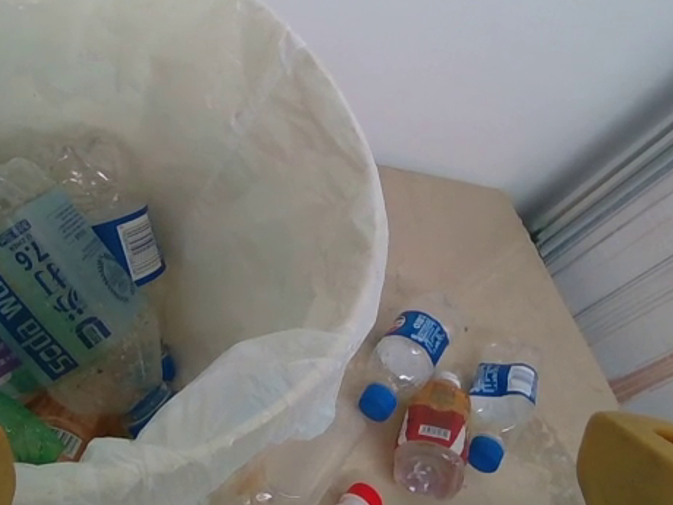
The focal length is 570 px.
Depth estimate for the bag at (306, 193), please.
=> About 25.9 centimetres.
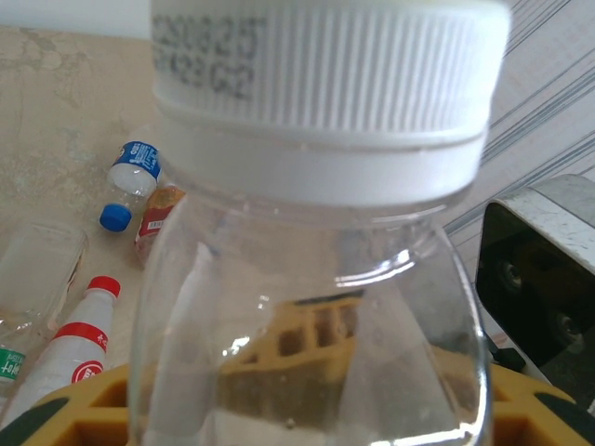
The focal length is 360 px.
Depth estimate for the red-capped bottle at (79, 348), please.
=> About 30.4 centimetres.
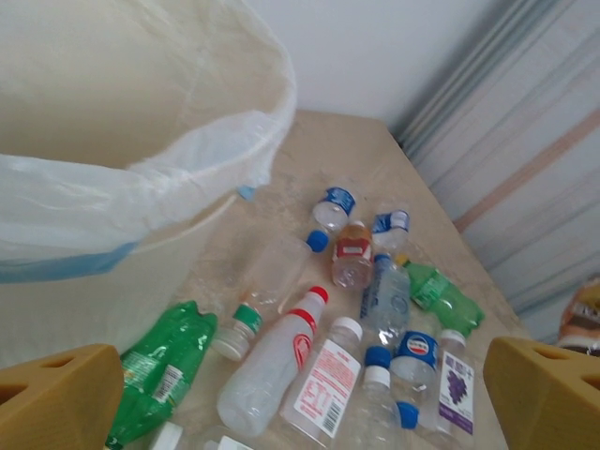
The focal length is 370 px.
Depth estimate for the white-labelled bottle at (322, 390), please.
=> About 39.0 centimetres.
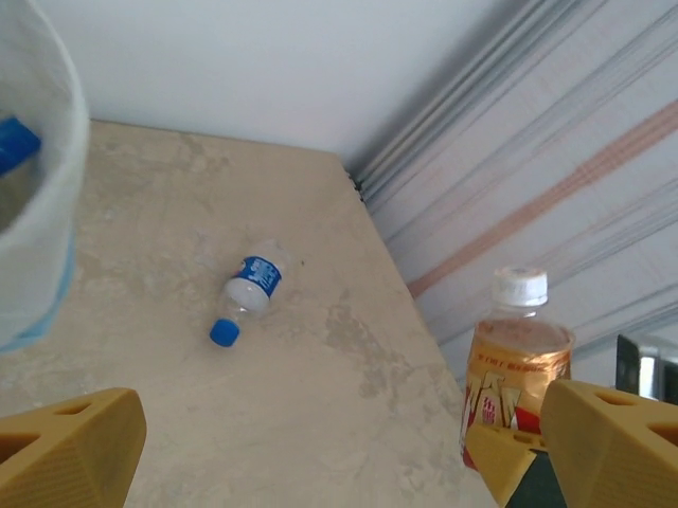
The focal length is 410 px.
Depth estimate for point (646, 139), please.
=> About 56.8 centimetres.
